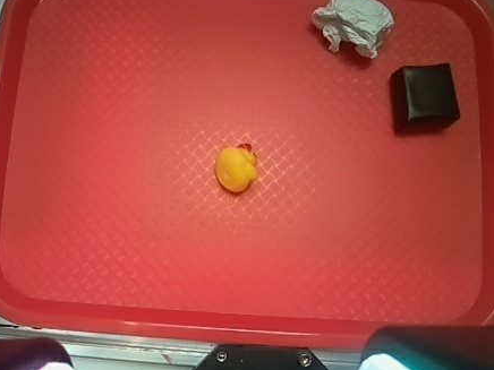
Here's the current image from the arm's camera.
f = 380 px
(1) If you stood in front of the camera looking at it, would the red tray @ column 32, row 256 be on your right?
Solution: yes
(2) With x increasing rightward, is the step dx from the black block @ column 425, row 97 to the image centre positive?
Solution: no
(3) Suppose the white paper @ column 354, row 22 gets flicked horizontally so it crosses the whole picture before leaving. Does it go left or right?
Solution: left
